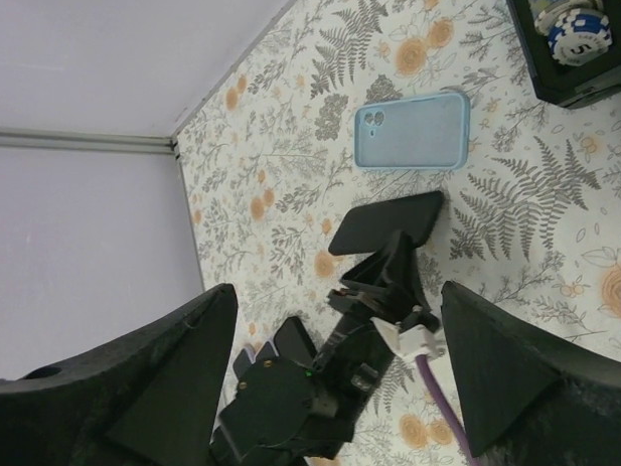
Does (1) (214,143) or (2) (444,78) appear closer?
(2) (444,78)

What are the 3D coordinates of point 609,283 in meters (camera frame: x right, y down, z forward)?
(0.241, 0.040, 0.332)

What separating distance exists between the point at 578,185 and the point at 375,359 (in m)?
0.22

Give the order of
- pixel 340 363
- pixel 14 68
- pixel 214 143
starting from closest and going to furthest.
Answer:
pixel 340 363 < pixel 14 68 < pixel 214 143

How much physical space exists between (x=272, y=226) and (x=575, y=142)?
45.1cm

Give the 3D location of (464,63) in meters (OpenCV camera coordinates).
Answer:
(0.152, -0.166, 0.418)

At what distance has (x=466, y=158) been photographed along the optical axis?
1.382 feet

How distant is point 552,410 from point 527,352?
14 mm

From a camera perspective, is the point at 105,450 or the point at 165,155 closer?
the point at 105,450

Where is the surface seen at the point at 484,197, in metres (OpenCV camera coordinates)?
(0.169, -0.034, 0.412)

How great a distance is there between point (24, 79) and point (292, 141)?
0.44m

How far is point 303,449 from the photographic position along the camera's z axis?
1.029 ft

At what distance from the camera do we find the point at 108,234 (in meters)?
0.91

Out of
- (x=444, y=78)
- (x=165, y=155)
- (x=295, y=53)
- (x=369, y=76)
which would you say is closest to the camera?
(x=444, y=78)

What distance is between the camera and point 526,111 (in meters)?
0.37

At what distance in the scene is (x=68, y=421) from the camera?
0.198ft

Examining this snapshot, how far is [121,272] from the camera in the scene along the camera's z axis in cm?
91.0

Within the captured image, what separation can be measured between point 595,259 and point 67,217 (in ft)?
2.92

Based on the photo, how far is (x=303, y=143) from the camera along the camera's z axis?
62.0 centimetres

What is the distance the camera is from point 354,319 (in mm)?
345

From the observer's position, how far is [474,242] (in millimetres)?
423

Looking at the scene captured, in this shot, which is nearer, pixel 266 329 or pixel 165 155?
pixel 266 329

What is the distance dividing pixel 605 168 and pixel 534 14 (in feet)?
0.43
